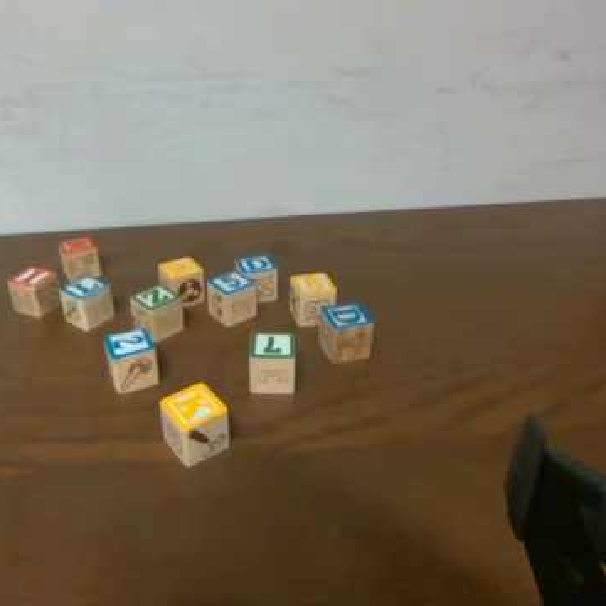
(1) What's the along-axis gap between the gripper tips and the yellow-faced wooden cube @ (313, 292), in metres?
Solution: 0.319
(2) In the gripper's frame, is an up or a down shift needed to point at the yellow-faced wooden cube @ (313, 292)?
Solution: down
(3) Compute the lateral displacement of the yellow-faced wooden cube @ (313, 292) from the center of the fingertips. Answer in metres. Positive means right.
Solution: +0.064
